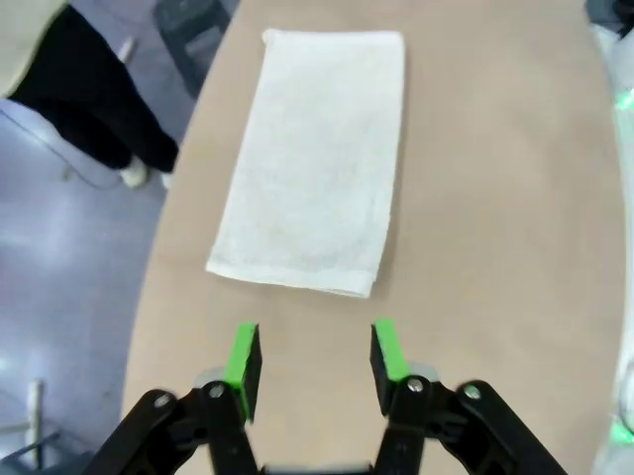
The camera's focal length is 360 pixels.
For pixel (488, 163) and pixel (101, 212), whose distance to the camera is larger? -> pixel (101, 212)
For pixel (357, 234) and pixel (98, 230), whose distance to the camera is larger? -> pixel (98, 230)
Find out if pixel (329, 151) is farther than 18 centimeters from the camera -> yes
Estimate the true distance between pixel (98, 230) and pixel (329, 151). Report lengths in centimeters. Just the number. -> 145.0
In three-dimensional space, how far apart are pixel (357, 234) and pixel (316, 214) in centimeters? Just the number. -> 5.0
